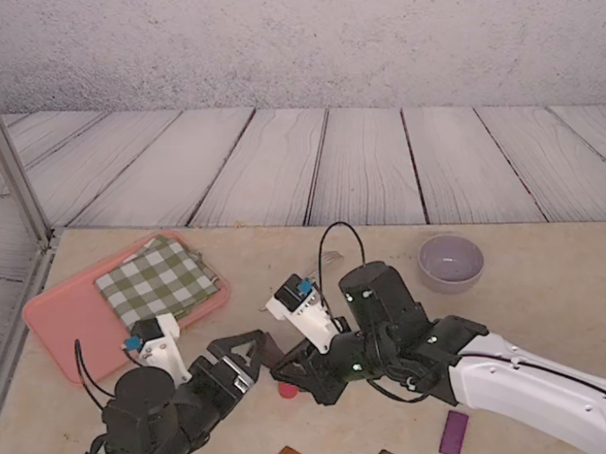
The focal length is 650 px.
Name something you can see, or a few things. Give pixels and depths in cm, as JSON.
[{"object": "purple block", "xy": [456, 425], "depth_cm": 95.9}, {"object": "lilac bowl", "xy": [451, 265], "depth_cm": 113.7}, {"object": "pink plastic tray", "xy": [75, 320], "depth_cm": 113.5}, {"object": "green checkered cloth", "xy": [163, 275], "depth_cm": 115.6}]
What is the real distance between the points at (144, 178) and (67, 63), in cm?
24.1
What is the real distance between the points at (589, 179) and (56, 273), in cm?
98.8
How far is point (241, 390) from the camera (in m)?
0.714
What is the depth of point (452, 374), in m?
0.623
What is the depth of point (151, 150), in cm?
114.1
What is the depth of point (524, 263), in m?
1.188
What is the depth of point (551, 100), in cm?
107.4
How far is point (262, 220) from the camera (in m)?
1.263
